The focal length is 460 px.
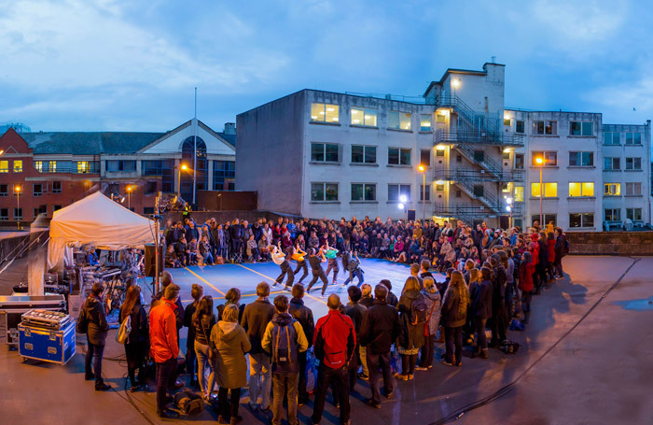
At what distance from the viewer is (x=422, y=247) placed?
22734 mm

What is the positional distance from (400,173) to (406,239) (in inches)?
538

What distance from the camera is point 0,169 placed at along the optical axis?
5538 cm

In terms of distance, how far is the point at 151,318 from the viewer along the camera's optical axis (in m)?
7.16

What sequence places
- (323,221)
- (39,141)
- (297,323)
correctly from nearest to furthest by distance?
1. (297,323)
2. (323,221)
3. (39,141)

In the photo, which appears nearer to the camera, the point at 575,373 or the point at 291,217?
the point at 575,373

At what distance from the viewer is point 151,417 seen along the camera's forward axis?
708 centimetres

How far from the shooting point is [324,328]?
6.84 metres

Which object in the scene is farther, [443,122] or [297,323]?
[443,122]

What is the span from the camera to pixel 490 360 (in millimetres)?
9594

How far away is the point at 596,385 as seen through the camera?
8211 millimetres

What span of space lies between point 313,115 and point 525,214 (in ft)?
69.0

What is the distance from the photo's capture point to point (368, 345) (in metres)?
7.52

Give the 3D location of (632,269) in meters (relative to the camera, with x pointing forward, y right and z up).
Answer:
(19.45, 12.82, -2.39)

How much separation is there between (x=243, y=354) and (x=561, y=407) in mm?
5088

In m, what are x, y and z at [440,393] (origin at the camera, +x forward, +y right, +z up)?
(7.96, 1.96, -3.11)

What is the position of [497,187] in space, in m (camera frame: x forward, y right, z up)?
(39.72, 14.66, 2.16)

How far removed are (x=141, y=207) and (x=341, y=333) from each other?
5410cm

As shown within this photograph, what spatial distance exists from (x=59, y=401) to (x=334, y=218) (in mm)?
27488

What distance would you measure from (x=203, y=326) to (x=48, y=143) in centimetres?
6043

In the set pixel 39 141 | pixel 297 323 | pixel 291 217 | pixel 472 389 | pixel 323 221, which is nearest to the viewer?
pixel 297 323

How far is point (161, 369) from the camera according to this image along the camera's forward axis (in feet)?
23.2

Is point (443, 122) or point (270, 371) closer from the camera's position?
point (270, 371)
